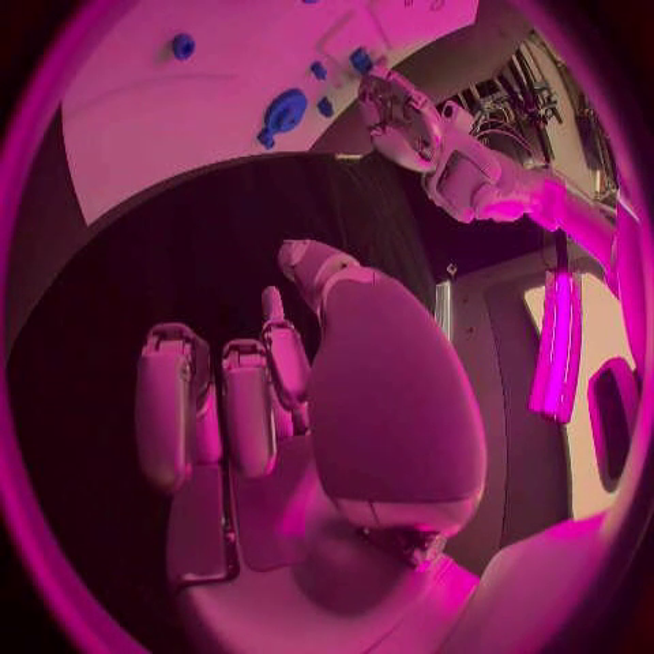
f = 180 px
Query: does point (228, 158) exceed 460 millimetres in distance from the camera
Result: no
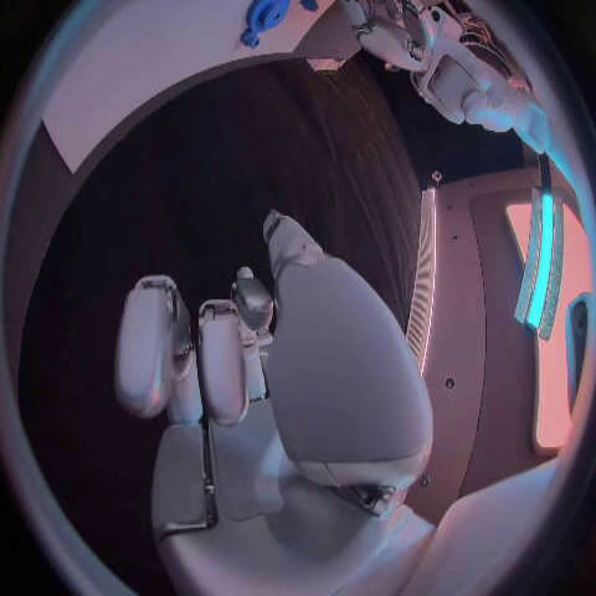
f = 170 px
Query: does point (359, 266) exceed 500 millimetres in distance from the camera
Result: yes
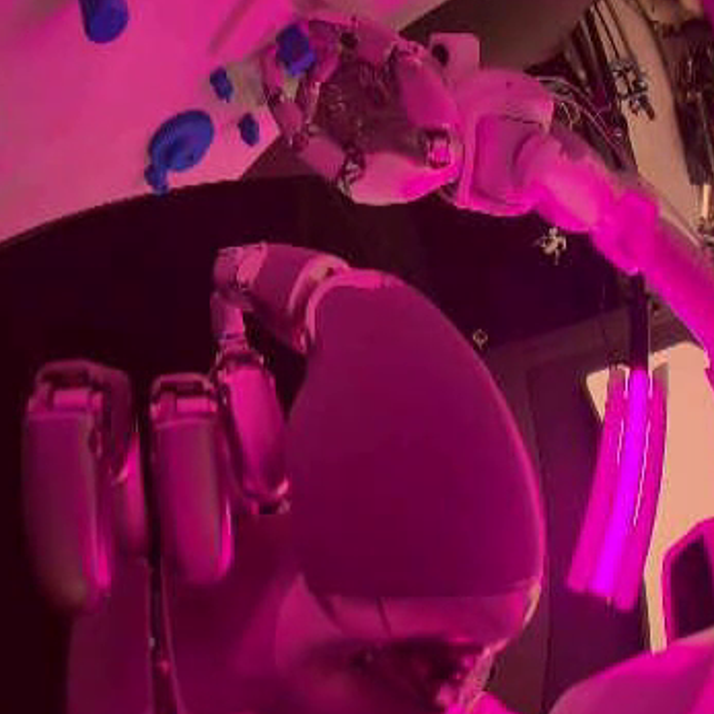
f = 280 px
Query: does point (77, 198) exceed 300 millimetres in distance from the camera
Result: no
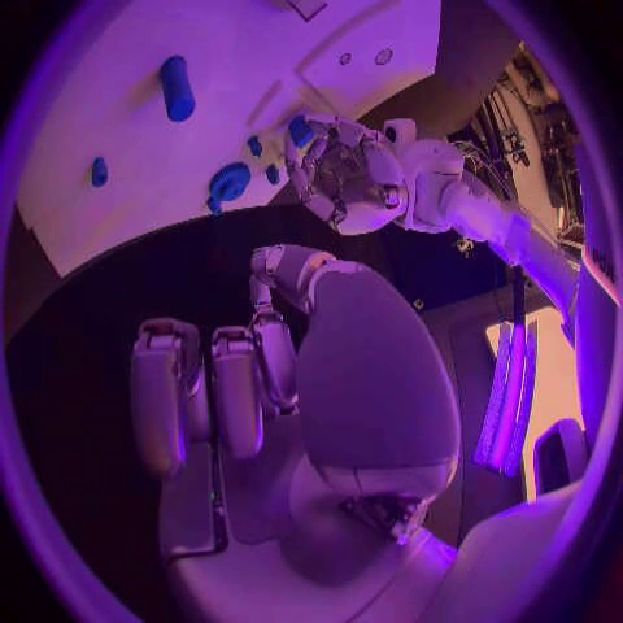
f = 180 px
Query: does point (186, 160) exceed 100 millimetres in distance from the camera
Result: yes
